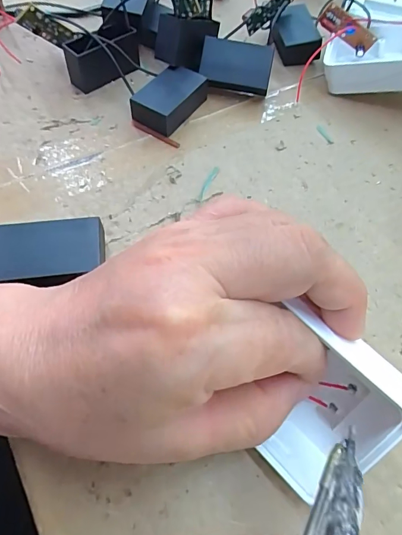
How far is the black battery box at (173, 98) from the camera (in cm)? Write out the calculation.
Opposite edges: (142, 125), (195, 72)
Actual span ≈ 4.9 cm
Span in pixels = √((195 − 142)² + (125 − 72)²) = 75 px
Focal length ≈ 410 px
Depth = focal length × actual span / span in pixels = 410 × 4.9 / 75 = 26.8 cm
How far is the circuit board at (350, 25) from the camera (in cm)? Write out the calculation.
Opposite edges: (322, 10), (371, 47)
Actual span ≈ 4.4 cm
Span in pixels = √((371 − 322)² + (47 − 10)²) = 61 px
Depth = focal length × actual span / span in pixels = 410 × 4.4 / 61 = 29.6 cm
